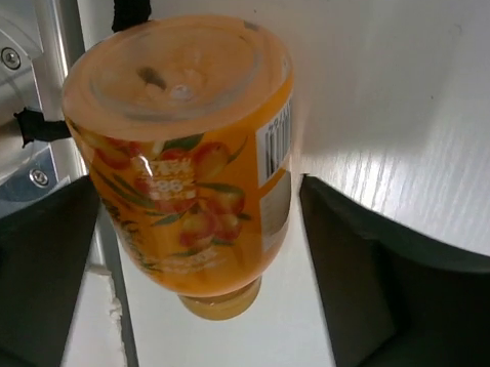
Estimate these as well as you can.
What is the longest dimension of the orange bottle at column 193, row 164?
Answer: roughly 8.4 centimeters
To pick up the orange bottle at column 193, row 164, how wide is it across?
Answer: roughly 5.4 centimeters
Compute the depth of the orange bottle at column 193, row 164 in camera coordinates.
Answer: roughly 9.2 centimeters
